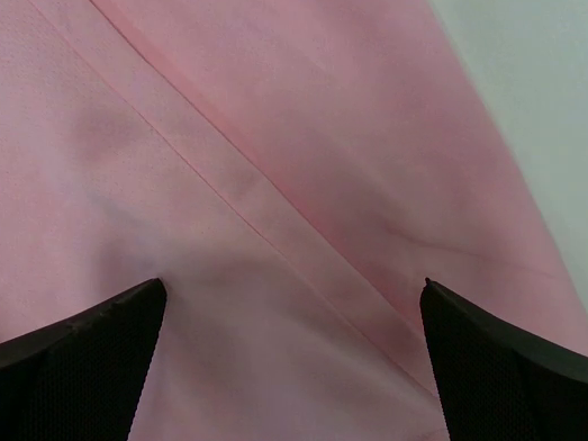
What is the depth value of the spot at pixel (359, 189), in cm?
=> 15.1 cm.
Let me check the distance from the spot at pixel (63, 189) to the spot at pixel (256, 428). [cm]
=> 10.8 cm.
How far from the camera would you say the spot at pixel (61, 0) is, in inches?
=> 5.0 in.
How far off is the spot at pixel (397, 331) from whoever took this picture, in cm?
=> 16.3 cm.
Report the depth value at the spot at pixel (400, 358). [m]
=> 0.165 m.
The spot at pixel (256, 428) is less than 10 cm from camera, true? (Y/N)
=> N.
